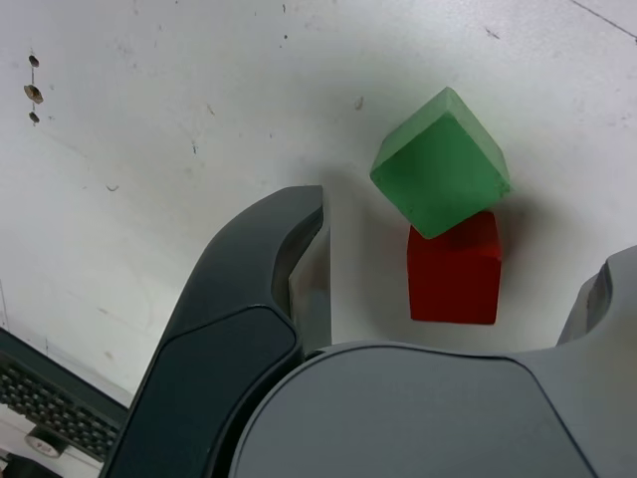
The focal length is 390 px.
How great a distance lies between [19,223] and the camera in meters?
0.280

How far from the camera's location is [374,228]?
8.26 inches

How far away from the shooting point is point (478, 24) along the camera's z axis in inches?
5.79

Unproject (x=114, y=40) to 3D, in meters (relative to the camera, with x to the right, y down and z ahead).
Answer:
(-0.097, -0.096, 0.186)

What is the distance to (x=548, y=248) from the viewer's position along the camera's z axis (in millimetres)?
191

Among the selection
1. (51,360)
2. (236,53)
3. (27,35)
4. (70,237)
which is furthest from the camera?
(51,360)

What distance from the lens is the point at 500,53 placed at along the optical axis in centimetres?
15.1

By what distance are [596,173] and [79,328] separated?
394 mm

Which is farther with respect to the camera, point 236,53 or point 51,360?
point 51,360

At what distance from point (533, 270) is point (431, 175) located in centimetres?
9.6

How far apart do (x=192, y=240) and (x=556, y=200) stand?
20.3cm

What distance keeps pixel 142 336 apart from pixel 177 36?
0.241 m

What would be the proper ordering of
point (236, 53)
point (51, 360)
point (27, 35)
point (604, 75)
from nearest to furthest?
point (604, 75)
point (236, 53)
point (27, 35)
point (51, 360)

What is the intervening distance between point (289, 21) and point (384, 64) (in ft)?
0.145

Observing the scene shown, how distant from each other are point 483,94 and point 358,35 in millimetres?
57

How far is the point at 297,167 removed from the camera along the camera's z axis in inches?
7.90

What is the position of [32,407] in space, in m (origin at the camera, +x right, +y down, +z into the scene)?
(-0.322, 0.192, 0.438)

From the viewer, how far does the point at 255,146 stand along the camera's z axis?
20.0 centimetres

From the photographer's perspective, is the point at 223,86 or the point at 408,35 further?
the point at 223,86

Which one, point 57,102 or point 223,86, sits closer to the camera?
point 223,86

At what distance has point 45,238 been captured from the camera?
0.282 meters

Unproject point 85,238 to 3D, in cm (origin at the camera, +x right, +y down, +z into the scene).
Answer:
(-16.2, -0.1, 27.2)

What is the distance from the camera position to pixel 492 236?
168mm
